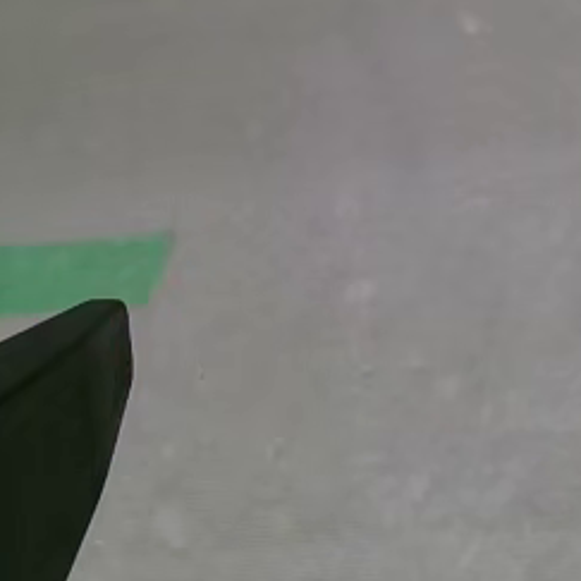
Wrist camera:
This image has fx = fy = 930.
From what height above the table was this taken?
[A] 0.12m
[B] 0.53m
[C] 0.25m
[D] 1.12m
C
